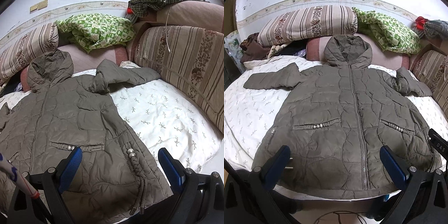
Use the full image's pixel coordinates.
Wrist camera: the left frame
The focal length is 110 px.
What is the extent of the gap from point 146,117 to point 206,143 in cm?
21.4

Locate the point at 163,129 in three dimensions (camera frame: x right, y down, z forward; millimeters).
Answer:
(141, 47, 265)

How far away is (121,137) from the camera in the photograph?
8.26 inches

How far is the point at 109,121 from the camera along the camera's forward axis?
0.250m

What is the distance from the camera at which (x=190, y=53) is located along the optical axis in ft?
0.972

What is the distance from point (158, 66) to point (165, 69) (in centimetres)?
5.7

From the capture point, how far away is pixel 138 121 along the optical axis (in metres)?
0.299

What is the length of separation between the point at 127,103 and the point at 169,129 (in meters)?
0.166

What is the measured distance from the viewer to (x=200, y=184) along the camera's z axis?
0.043 m

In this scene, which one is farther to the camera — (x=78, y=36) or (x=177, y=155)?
(x=78, y=36)

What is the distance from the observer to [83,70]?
0.643 meters

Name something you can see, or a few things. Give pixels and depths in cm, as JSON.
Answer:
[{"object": "striped cushion", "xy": [199, 68], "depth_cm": 27.2}]

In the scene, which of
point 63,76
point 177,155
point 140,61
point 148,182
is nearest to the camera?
point 148,182

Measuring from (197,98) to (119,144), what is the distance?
0.353 meters

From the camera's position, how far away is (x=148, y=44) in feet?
1.785

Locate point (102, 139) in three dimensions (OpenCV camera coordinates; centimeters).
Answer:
(-2.2, 6.0, 22.7)

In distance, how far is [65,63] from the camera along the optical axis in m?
0.504
